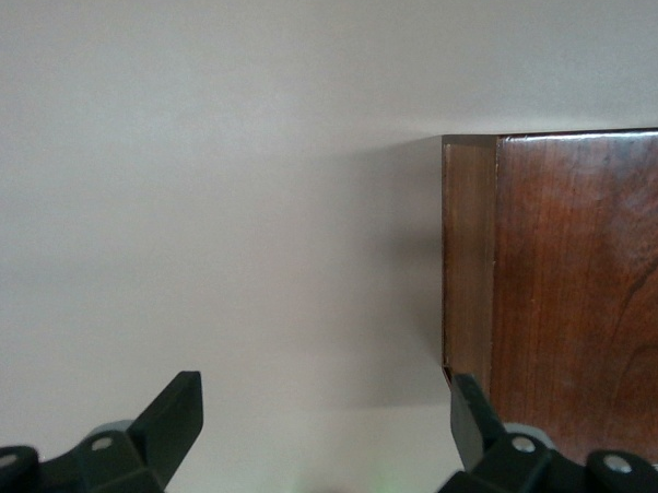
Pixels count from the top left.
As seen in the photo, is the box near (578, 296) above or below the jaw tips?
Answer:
The box near (578, 296) appears above the jaw tips in the photo.
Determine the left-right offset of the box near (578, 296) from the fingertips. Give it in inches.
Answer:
I'd say 9 in to the right.
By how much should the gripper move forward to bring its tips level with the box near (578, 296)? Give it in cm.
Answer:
The box near (578, 296) is 23 cm ahead.
